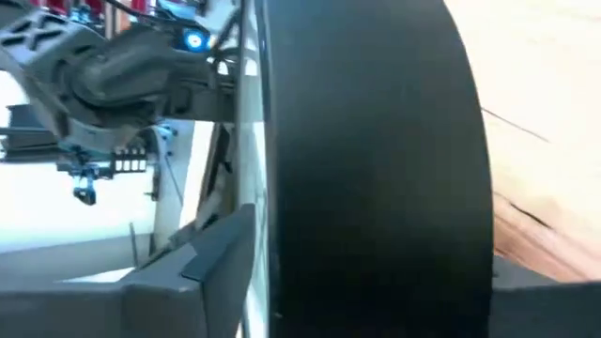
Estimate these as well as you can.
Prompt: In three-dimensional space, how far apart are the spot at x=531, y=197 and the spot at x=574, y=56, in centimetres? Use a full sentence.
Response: The vector from the spot at x=531, y=197 to the spot at x=574, y=56 has a length of 5.1 centimetres.

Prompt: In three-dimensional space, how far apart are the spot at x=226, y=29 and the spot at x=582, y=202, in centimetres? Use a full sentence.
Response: The vector from the spot at x=226, y=29 to the spot at x=582, y=202 has a length of 25.8 centimetres.

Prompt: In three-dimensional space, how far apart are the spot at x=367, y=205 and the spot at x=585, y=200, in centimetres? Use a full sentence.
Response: The vector from the spot at x=367, y=205 to the spot at x=585, y=200 has a length of 9.8 centimetres.

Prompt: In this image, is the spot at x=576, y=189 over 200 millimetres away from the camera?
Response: no

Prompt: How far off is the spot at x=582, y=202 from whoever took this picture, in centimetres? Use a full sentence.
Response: The camera is separated from the spot at x=582, y=202 by 10.3 centimetres.

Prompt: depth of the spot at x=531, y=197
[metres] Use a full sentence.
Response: In camera coordinates, the spot at x=531, y=197 has a depth of 0.115 metres.

